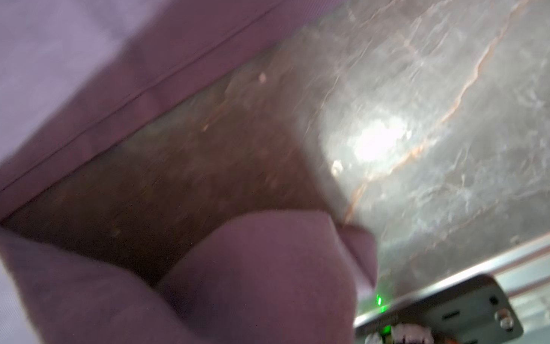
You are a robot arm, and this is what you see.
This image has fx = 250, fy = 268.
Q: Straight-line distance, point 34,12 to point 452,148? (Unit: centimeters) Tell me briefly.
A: About 28 centimeters, straight-line.
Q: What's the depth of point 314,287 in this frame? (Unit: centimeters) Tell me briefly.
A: It's 14 centimeters away.
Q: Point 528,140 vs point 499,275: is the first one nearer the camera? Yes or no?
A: Yes.
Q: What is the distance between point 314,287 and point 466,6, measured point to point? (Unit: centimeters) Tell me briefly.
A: Best guess: 17 centimeters.
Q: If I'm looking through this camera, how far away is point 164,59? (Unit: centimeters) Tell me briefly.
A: Somewhere near 17 centimeters.
